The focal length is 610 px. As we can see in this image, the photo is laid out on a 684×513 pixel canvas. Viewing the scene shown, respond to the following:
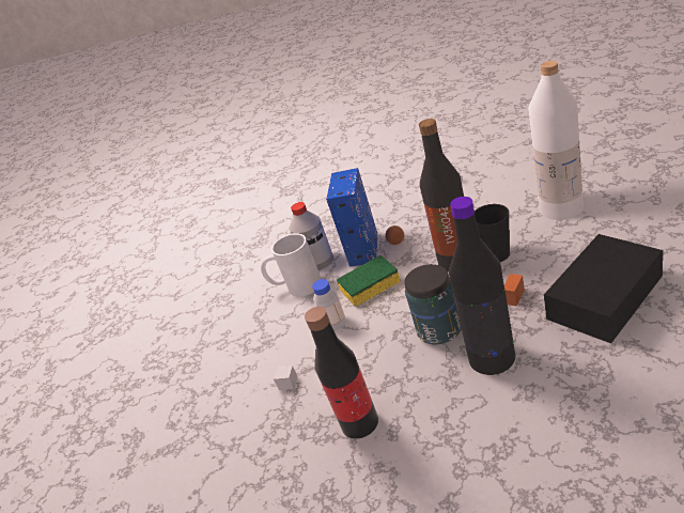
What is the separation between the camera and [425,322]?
1.006 metres

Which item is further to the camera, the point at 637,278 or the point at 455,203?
the point at 637,278

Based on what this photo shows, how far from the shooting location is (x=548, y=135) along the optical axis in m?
1.114

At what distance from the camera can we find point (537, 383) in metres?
0.914

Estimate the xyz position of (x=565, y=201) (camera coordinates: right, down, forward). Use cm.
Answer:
(44.5, -10.9, 119.0)

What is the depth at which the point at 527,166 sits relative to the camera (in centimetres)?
141.7

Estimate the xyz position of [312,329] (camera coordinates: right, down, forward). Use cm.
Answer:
(-3.8, 9.8, 82.5)

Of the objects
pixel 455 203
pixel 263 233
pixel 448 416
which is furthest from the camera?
pixel 263 233

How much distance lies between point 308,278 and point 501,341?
45.5cm

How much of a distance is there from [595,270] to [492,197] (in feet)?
1.337

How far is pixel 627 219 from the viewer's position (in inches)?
45.60

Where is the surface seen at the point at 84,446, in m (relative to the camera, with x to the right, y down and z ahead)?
(-0.441, 0.327, 1.091)

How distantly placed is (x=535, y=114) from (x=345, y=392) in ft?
2.038

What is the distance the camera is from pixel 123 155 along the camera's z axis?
2213mm

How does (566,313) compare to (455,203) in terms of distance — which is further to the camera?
(566,313)

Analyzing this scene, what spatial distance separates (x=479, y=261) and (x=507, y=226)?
1.018ft

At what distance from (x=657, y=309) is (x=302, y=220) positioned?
2.234ft

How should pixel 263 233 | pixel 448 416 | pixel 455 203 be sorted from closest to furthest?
pixel 455 203 → pixel 448 416 → pixel 263 233

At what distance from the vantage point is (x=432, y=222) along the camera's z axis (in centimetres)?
113.2

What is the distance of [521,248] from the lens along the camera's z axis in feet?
3.874

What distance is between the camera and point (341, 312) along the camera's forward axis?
3.730ft

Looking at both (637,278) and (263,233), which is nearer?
(637,278)

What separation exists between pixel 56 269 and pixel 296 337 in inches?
32.57
